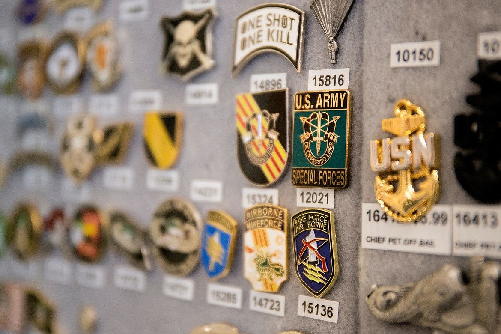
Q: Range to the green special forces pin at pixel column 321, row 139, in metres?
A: 0.193 m
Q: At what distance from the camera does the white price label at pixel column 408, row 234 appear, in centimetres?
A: 18.0 cm
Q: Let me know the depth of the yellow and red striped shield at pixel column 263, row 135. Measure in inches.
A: 8.1 in
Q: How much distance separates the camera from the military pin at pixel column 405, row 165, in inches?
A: 7.0 in
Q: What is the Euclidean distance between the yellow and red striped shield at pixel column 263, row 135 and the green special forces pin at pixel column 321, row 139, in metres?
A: 0.020 m
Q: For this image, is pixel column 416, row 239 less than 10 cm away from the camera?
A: No
